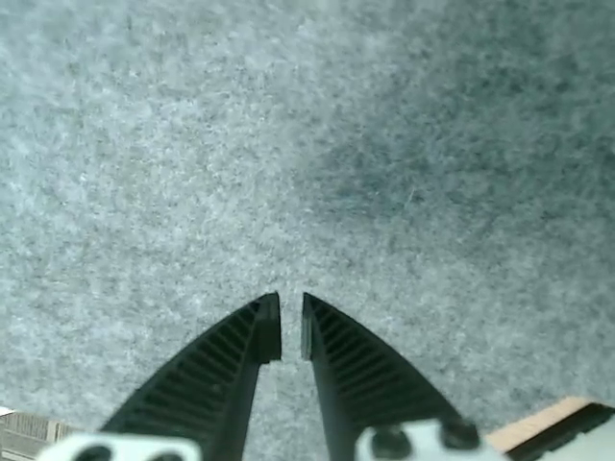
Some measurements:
In three-dimensional space, how far apart are the surface at 279,410 and the surface at 28,408 in cm? Reply in plain English. Answer: In the real scene, the surface at 279,410 and the surface at 28,408 are separated by 11.5 cm, point to point.
Roughly how far is the surface at 590,434 from the surface at 266,80 in the actual scene in cm? Reply in plain English. Answer: The surface at 266,80 lies at a distance from the surface at 590,434 of about 18.5 cm.
Tell me the distance from the viewpoint to the surface at 78,358. Give it in cm. Reply in plain English. Answer: The distance from the camera to the surface at 78,358 comes out to 18.8 cm.
